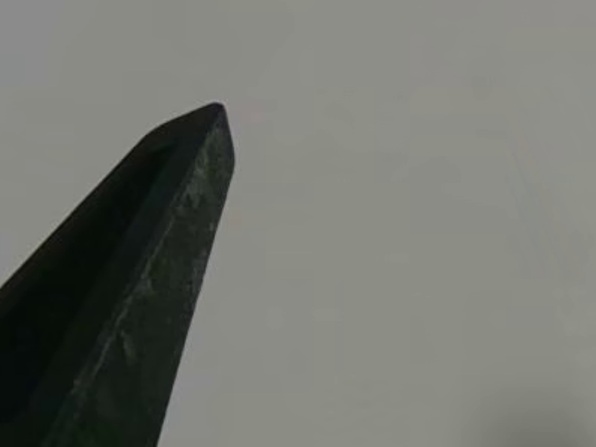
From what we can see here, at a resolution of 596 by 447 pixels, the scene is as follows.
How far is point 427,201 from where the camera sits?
26.5 cm

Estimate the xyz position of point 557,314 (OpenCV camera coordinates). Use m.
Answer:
(0.063, 0.022, 0.231)

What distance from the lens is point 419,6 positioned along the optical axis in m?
0.335

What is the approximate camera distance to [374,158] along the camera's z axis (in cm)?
28.0

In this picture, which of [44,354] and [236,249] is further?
[236,249]

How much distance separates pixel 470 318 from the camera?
0.766ft

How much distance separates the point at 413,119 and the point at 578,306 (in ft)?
0.281

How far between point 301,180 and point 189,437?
0.273 ft

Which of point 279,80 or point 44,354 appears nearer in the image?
point 44,354

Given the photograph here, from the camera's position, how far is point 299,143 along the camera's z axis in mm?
290

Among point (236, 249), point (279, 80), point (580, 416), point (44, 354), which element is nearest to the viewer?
point (44, 354)

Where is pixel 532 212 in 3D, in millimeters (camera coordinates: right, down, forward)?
(63, -3, 256)

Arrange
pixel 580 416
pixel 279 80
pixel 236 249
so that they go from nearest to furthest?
pixel 580 416
pixel 236 249
pixel 279 80

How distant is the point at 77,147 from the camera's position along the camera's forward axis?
301mm

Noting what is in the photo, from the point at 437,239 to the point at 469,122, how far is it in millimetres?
50

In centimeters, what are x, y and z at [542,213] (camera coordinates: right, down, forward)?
(6.6, -0.2, 25.5)

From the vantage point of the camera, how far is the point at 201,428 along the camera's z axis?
0.737 feet

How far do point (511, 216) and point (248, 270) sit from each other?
0.229 ft

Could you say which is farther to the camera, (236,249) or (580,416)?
(236,249)

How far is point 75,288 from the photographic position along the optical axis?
9.6 centimetres

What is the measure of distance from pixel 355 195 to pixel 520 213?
46 mm

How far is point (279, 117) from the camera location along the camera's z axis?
30.0 cm
